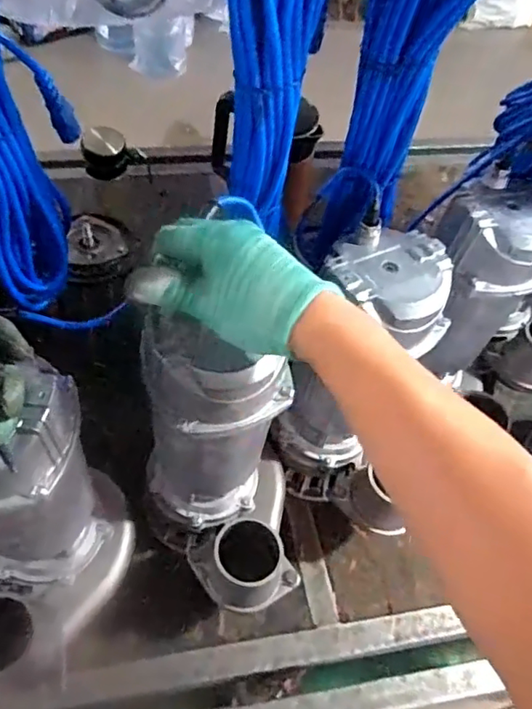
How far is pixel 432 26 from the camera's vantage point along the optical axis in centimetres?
41.6

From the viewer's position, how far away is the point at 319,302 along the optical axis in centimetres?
35.7

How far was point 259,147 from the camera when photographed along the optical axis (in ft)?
1.45

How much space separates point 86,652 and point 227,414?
419 mm

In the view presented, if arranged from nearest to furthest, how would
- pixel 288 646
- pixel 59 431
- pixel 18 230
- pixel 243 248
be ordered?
pixel 243 248 < pixel 59 431 < pixel 18 230 < pixel 288 646

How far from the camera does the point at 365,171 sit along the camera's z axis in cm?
51.9

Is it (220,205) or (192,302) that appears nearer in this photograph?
(192,302)

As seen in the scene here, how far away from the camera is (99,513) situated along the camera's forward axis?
0.64 m

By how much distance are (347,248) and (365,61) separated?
158 millimetres

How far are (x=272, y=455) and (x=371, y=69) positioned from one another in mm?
484

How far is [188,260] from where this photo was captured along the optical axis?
36.9 cm

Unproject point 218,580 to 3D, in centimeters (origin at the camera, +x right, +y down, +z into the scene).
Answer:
(-5.5, 25.4, 61.1)

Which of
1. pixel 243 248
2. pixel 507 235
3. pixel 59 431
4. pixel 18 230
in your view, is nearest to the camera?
pixel 243 248

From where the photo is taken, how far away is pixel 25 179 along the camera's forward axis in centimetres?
45.1

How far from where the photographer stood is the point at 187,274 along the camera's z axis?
369mm

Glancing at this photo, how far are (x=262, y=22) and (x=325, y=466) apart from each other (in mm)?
514

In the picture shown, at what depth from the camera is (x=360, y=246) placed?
53.9 centimetres

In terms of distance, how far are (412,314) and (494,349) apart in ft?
1.43

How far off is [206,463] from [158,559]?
258mm

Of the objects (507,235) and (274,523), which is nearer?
(507,235)

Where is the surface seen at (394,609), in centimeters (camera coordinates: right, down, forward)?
(16.3, 32.8, 71.3)

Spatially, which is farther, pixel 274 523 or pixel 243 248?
pixel 274 523

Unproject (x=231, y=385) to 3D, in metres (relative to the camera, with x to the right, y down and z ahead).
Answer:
(-0.029, 0.026, 0.450)
